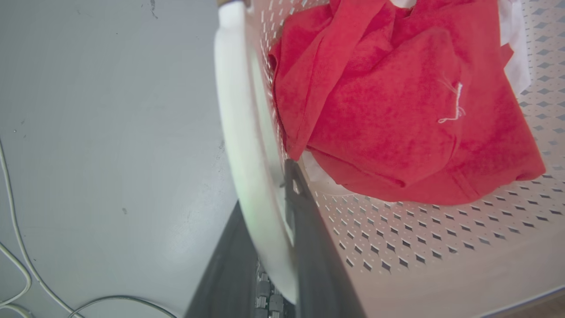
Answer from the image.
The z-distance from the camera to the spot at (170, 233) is 296 millimeters.
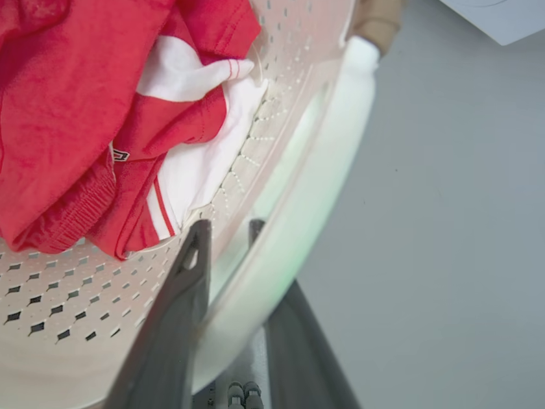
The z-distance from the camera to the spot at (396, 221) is 395 millimeters.
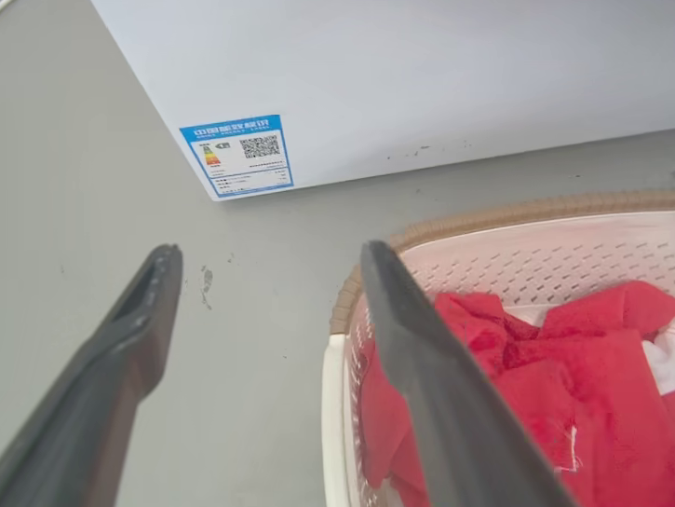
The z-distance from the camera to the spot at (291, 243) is 433 millimeters.
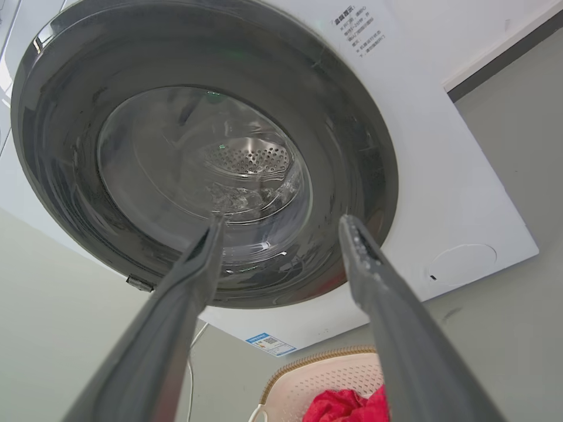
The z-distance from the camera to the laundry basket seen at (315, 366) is 541 millimeters.
